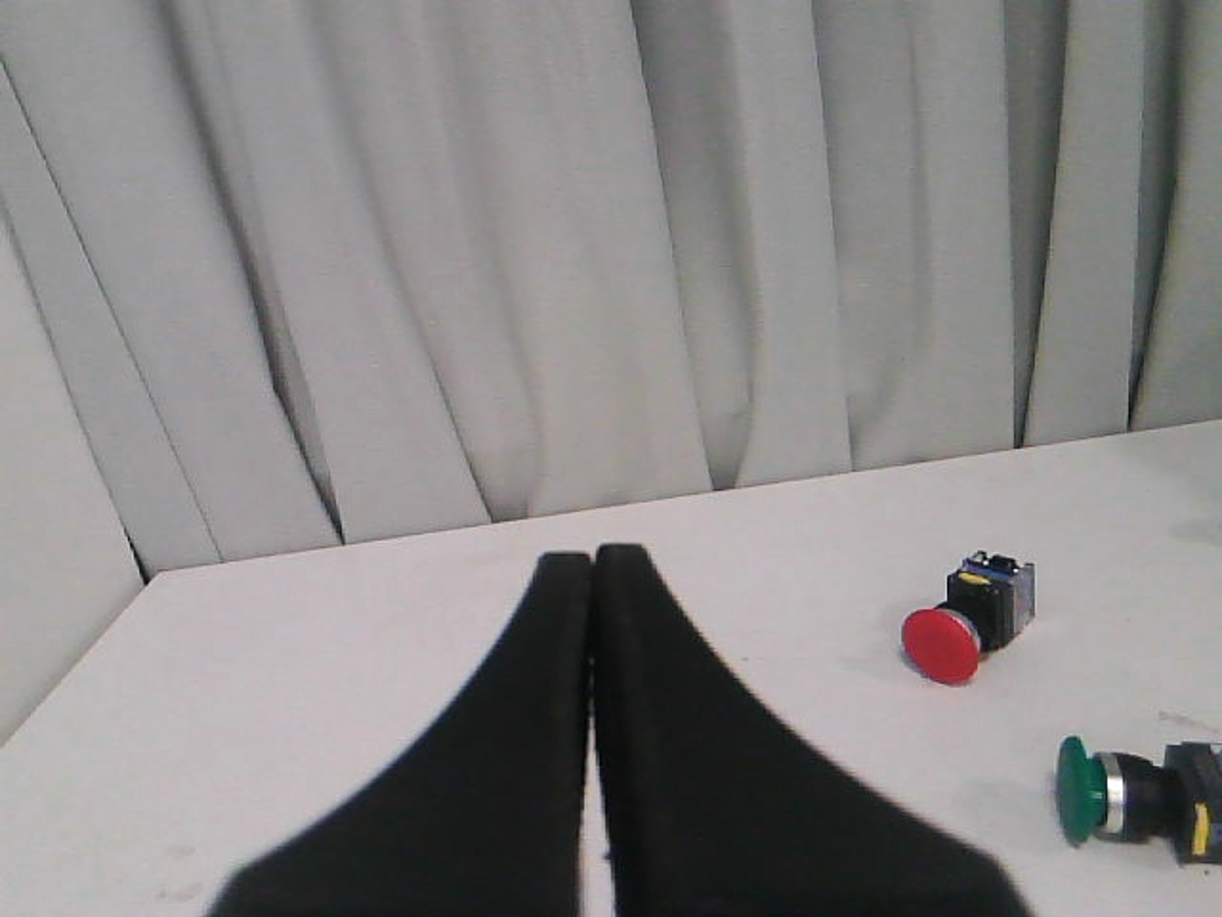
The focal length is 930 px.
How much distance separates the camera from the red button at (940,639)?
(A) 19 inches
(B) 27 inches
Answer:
A
